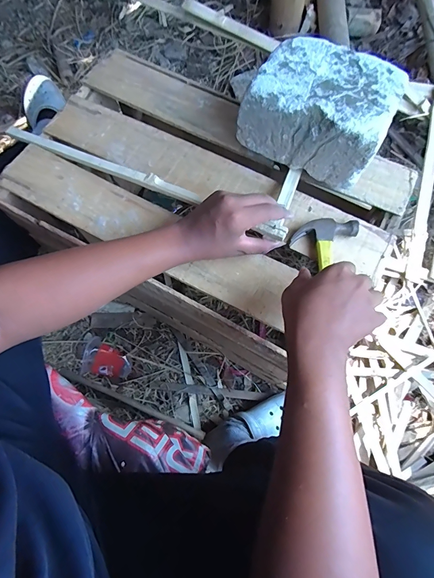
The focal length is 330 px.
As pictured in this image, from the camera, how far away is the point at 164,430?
55.8 centimetres

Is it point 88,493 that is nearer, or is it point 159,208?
point 88,493

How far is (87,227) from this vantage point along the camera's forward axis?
0.496m

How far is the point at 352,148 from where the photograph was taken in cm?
43.5

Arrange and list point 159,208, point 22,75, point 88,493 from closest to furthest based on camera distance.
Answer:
point 88,493, point 159,208, point 22,75

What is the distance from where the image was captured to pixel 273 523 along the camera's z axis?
0.260m

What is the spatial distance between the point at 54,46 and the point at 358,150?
101.1 centimetres

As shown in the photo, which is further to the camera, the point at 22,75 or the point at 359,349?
the point at 22,75

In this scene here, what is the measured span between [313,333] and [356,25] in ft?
3.373

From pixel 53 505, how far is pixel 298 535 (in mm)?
210

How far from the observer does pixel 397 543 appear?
296 mm

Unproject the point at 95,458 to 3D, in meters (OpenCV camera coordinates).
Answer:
(-0.189, 0.263, 0.510)

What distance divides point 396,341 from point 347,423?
58.7 cm

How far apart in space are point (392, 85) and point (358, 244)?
8.91 inches

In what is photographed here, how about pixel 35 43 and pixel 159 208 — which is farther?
pixel 35 43

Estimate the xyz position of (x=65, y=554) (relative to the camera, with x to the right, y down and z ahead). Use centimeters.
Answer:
(-11.7, 20.7, 25.4)

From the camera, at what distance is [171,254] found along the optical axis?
1.387 feet

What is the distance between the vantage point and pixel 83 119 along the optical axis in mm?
559

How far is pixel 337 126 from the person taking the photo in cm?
42.4

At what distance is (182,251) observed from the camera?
1.393ft

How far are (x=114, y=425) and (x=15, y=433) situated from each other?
162 mm

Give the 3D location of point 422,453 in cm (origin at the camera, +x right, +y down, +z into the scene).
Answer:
(44.1, 35.4, 71.3)

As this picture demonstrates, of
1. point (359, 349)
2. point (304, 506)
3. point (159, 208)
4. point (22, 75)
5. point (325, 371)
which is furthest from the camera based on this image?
point (22, 75)
